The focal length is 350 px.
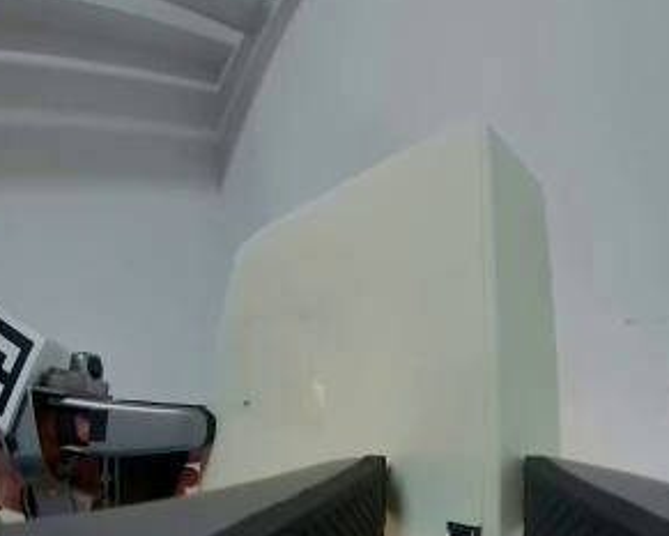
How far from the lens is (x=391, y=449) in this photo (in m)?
0.106

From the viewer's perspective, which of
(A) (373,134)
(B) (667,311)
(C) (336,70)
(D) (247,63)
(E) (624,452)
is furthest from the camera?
(D) (247,63)

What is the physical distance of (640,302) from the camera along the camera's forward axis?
33.2 centimetres

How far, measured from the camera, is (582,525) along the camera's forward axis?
0.055 m

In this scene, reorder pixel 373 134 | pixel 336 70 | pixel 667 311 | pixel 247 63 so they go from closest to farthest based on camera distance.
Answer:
pixel 667 311 → pixel 373 134 → pixel 336 70 → pixel 247 63

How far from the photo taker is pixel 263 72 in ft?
3.108

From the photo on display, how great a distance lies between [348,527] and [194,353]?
100.6 centimetres

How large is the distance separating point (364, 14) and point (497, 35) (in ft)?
1.091

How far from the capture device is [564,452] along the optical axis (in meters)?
0.415

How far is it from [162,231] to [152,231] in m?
0.026

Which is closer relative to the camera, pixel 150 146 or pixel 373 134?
pixel 373 134

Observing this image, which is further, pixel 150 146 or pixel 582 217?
pixel 150 146

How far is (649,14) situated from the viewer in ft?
0.929

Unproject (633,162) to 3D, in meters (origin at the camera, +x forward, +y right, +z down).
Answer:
(0.329, 0.374, -0.147)

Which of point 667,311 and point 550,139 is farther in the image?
point 550,139

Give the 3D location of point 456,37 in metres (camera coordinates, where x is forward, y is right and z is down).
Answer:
(0.513, 0.184, -0.401)

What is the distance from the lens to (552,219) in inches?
16.52

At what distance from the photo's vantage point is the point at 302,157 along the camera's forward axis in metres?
0.822

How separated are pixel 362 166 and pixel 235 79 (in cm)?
66.4

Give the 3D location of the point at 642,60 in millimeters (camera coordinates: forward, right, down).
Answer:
(302, 384, -292)

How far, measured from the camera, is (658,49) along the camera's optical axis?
0.283 metres

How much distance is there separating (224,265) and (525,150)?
920mm

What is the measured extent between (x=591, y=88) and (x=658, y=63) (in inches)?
3.96
